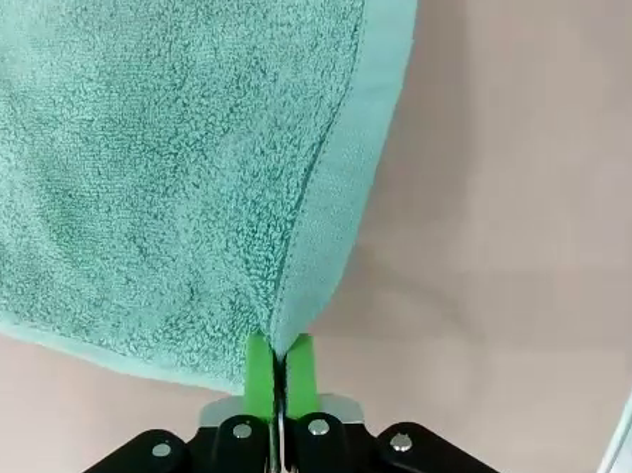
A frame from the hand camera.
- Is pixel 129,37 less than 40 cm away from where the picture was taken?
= yes
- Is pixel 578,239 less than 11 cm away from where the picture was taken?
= no
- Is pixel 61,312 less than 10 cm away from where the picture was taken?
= no
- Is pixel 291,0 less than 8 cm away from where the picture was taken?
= no
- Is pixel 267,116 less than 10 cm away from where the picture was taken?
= no
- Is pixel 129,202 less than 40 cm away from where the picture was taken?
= yes
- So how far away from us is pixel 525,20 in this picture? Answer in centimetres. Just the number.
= 16.6
